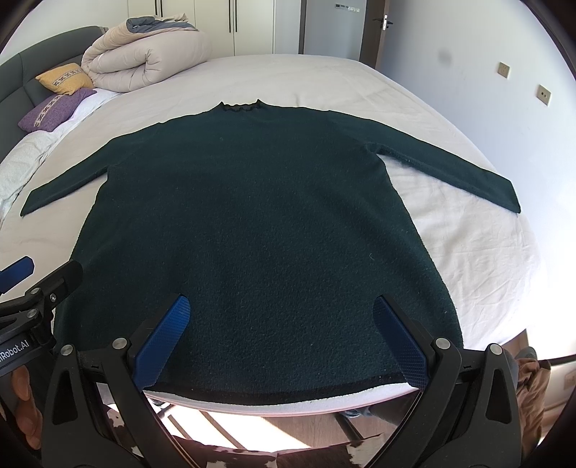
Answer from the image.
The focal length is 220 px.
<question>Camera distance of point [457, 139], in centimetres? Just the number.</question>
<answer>54.3</answer>
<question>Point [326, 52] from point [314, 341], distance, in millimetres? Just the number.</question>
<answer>3622</answer>
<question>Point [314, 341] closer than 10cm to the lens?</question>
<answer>No.</answer>
